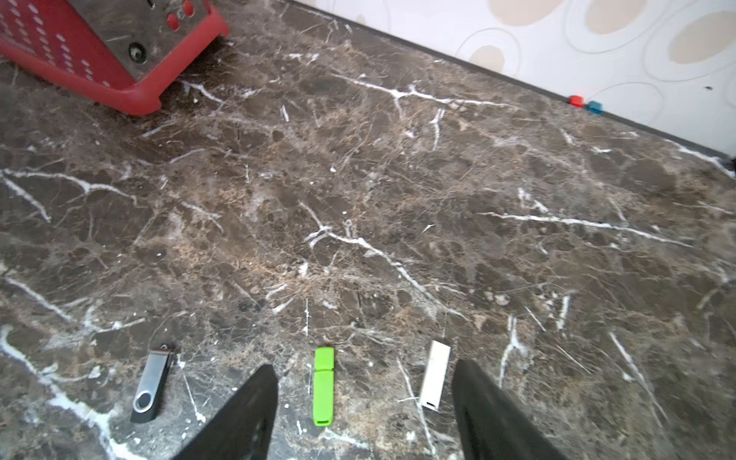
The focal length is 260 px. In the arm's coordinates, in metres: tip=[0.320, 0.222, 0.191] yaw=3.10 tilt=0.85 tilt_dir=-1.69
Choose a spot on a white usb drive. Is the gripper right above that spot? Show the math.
White usb drive: pixel (435, 373)
Going straight down, the gripper lands at: (353, 353)
Gap right in the picture ≈ 0.081 m
Gap up in the picture ≈ -0.018 m
Picture right, in the arm's axes = (cos(yaw), sin(yaw)) = (cos(3.10), sin(3.10)) = (-0.999, 0.042)
Picture up, in the arm's axes = (-sin(yaw), cos(yaw)) = (-0.042, -0.999)
Move = gap right × picture right + gap up × picture up = 0.081 × (-0.999, 0.042) + (-0.018) × (-0.042, -0.999) = (-0.080, 0.021) m
Target = tip + move = (0.320, 0.222) + (-0.080, 0.021) = (0.240, 0.243) m
Distance to move = √((-0.080)² + 0.021²) = 0.083 m
Lined up (within 0.02 m)? 0.083 ≥ 0.02, so no
